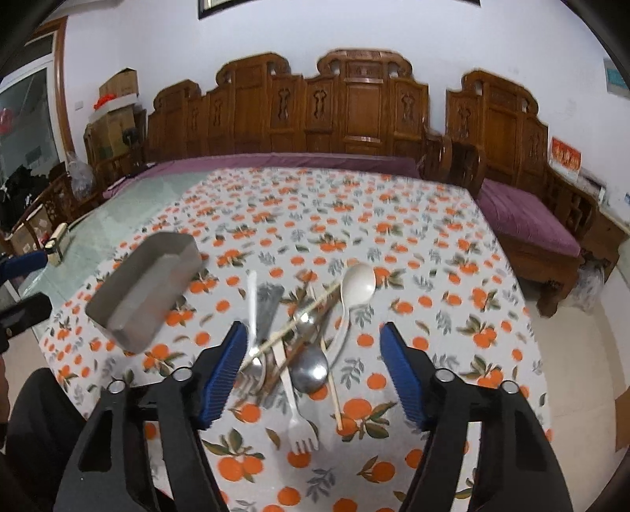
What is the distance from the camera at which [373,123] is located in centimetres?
111.0

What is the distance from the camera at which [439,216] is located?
0.483 m

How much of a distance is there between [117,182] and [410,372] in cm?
199.0

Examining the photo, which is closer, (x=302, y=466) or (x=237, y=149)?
(x=302, y=466)

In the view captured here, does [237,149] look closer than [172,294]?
No

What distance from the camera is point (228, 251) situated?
41.0 centimetres

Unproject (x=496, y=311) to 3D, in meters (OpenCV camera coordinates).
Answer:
(0.271, 0.068, 0.279)

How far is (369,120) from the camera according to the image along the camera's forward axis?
1.109 meters

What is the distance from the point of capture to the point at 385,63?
0.916m

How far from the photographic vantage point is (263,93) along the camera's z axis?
1.180 metres

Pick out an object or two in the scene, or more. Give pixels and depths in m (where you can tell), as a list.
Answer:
- metal tray [144,292]
- utensils [303,339]: 0.264 m

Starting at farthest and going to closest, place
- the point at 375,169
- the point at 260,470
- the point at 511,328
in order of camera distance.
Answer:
the point at 375,169 > the point at 511,328 > the point at 260,470

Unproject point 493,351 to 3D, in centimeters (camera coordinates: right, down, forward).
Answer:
(23.3, 11.0, 23.5)

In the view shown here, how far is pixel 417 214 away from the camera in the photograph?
487mm

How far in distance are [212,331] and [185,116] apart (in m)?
1.801

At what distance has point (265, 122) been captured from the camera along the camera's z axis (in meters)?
1.260

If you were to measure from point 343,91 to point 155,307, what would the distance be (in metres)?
1.342

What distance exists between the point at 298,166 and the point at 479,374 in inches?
43.12
